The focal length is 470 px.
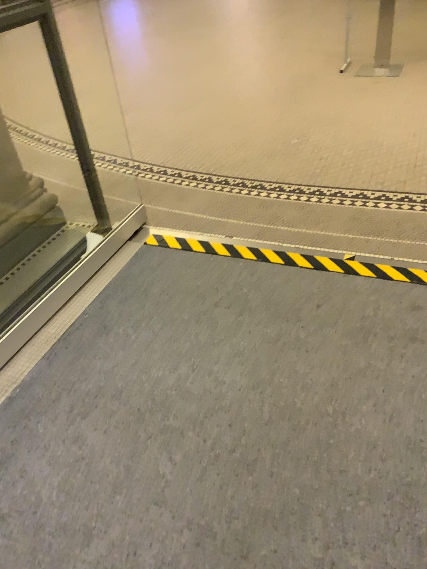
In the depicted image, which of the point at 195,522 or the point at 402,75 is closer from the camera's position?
the point at 195,522

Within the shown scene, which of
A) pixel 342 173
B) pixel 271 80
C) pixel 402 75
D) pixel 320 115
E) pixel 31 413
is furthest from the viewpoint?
pixel 271 80

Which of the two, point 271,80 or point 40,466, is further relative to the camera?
point 271,80

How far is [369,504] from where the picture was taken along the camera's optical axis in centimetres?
135

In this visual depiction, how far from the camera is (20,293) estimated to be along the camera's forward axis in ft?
7.88

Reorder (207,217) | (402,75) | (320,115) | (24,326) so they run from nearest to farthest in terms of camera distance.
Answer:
(24,326)
(207,217)
(320,115)
(402,75)

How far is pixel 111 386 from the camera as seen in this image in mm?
1805

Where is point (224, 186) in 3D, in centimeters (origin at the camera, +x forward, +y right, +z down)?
(305, 8, -60)

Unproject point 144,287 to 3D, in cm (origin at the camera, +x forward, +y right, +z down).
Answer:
(230, -33, 4)

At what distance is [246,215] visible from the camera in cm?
274

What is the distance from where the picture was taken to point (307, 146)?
135 inches

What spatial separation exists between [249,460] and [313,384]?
15.1 inches

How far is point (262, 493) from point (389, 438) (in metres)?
0.45

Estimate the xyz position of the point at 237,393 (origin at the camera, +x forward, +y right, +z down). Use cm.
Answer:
(172, 9, 42)

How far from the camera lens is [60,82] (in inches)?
92.7

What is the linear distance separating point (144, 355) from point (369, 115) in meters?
2.91

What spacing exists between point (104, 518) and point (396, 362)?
3.72 ft

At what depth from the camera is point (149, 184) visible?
126 inches

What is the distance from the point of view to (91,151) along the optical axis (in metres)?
3.86

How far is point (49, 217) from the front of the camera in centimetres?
276

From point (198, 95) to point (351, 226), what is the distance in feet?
9.66

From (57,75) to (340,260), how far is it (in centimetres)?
167
